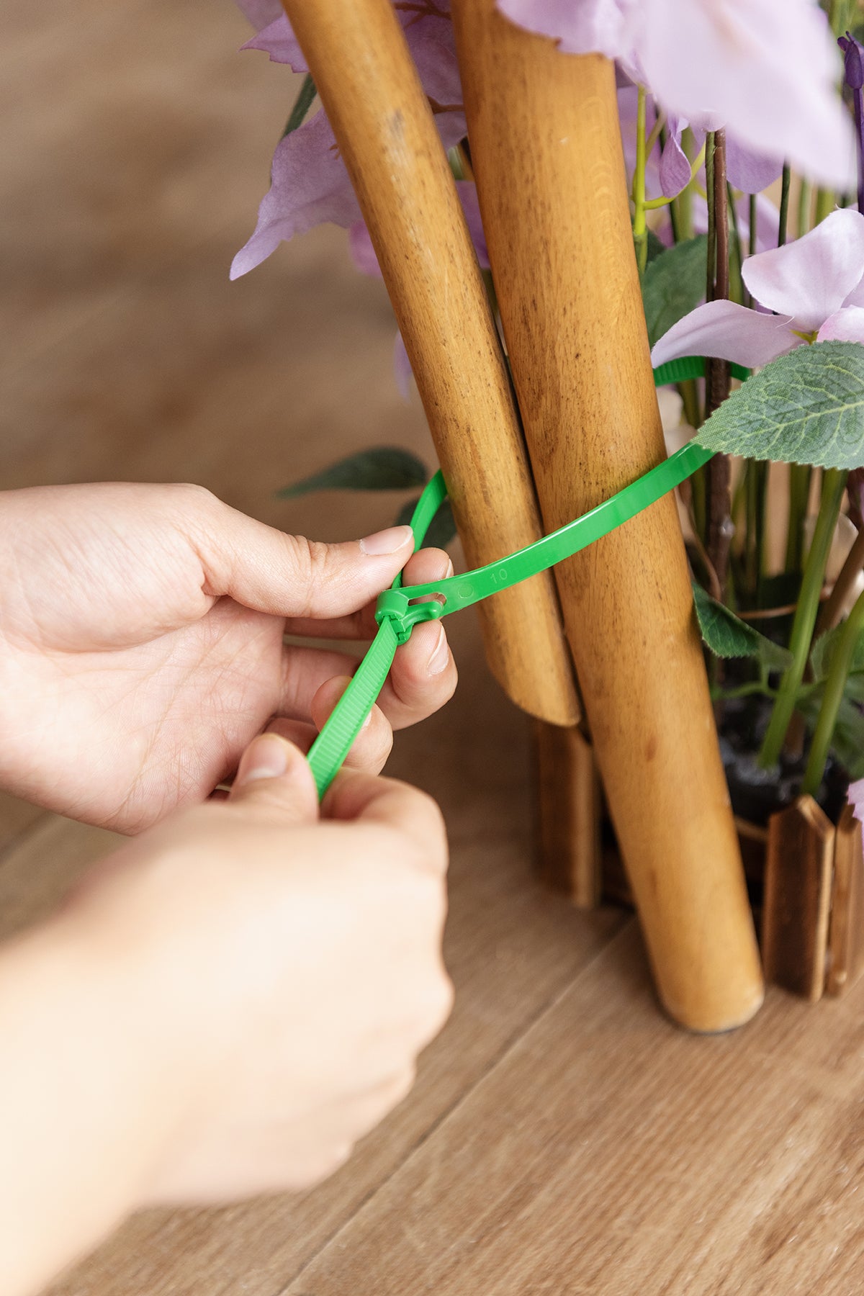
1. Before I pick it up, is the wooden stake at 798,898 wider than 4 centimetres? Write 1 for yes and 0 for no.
0
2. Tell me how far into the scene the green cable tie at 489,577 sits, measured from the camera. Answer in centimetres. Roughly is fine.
48 centimetres
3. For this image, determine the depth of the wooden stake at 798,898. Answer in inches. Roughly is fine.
22 inches
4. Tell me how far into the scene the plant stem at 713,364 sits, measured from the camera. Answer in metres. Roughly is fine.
0.51 metres
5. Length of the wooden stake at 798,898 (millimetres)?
63 millimetres
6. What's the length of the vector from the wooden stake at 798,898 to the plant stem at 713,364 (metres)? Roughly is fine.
0.18 metres
